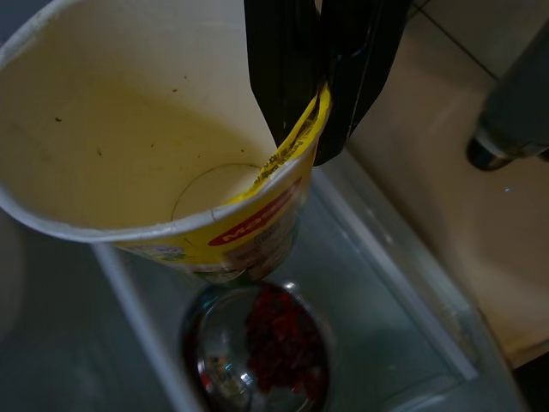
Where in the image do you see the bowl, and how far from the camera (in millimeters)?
(256, 351), 425 millimeters

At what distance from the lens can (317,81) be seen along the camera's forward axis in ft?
0.226

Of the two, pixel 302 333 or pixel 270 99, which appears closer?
pixel 270 99

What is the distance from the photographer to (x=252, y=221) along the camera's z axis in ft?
0.217

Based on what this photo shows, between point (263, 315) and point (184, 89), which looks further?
point (263, 315)

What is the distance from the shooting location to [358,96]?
0.073 meters

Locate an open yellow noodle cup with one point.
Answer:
(145, 145)

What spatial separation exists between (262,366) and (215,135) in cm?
35.4

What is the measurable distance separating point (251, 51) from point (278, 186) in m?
0.027

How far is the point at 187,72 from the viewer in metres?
0.111

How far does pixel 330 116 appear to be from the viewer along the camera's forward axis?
0.253 ft

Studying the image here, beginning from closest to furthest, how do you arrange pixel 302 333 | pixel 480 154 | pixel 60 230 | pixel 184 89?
pixel 60 230
pixel 184 89
pixel 302 333
pixel 480 154

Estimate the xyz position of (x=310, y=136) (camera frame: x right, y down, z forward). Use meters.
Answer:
(0.007, -0.014, 0.062)

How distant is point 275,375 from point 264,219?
15.67 inches

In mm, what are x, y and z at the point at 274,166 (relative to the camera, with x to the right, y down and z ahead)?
(0, -8, 60)

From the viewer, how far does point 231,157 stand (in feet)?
0.521

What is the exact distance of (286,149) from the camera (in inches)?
2.42

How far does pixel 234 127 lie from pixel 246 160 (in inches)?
0.84

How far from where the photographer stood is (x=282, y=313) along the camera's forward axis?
0.418m
